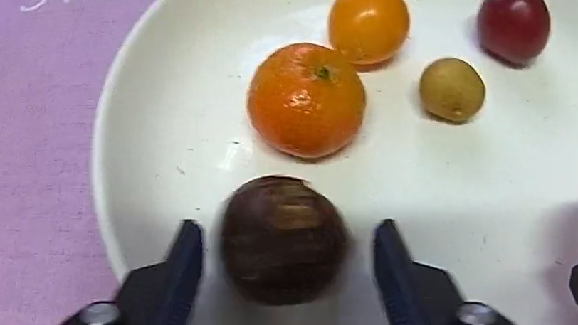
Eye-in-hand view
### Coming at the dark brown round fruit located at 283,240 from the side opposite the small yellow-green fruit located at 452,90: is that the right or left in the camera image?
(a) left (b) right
(a)

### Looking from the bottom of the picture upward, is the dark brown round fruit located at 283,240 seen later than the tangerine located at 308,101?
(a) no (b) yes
(a)

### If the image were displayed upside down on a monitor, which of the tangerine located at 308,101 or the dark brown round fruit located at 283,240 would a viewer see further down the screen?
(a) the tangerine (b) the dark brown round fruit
(a)

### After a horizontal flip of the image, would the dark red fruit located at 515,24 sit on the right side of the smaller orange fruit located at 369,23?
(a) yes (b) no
(b)

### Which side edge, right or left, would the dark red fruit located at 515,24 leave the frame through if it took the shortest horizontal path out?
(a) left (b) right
(b)

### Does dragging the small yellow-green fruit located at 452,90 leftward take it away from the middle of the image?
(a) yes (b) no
(b)

